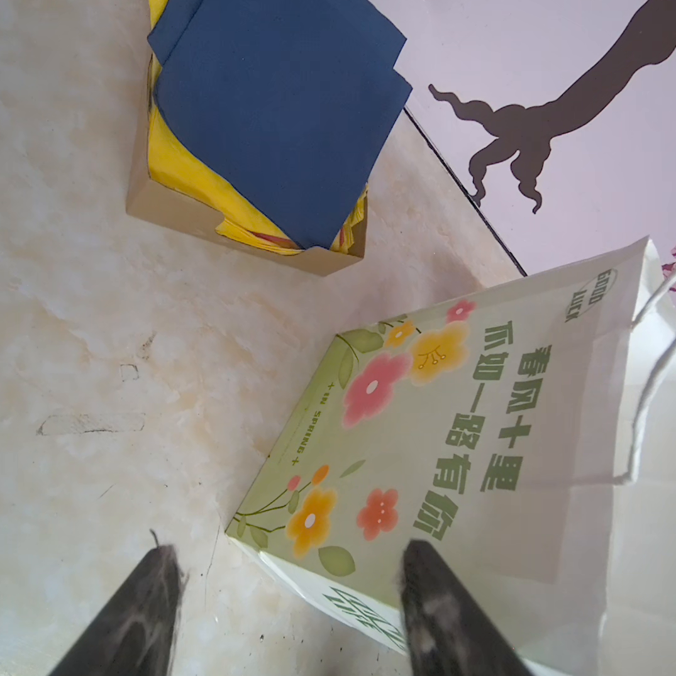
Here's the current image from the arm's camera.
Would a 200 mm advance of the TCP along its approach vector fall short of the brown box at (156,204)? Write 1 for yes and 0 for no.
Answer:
1
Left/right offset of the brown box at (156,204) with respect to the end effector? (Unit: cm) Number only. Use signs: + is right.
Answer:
-9.4
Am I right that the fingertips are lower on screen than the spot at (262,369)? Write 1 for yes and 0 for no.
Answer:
1
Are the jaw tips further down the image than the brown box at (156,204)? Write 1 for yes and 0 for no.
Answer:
1
